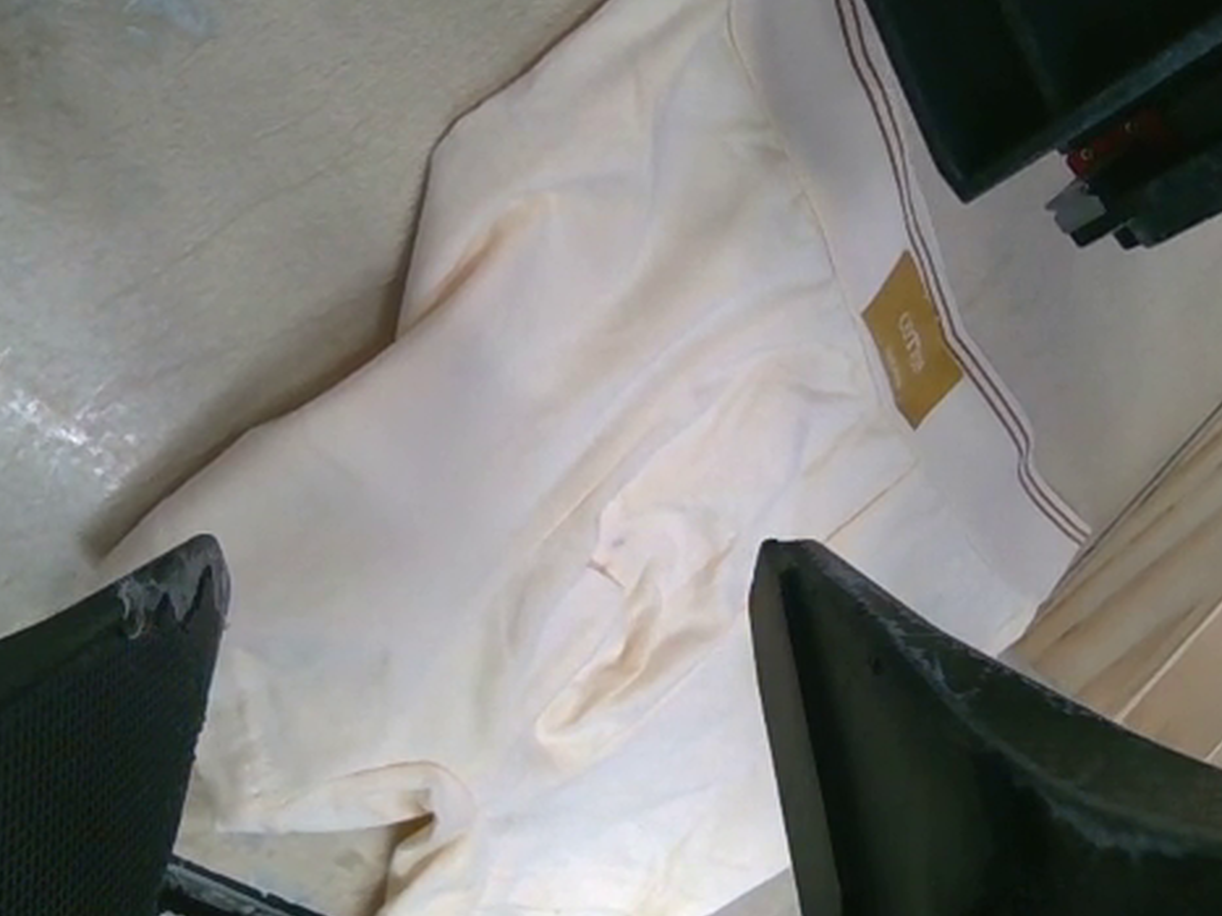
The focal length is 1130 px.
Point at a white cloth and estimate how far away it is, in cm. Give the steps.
Position in the image: (488, 524)
Edges: (280, 831), (915, 203)
Span in the image = sqrt((915 - 280)^2 + (831 - 203)^2) = 893 px
Physical span ≈ 23.3 cm
Depth = focal length * physical span / span in the image = 1130 * 23.3 / 893 = 29.5 cm
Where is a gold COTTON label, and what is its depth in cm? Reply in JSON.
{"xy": [919, 362], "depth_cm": 33.2}
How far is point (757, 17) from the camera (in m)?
0.246
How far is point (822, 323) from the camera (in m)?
0.302
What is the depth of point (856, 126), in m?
0.276
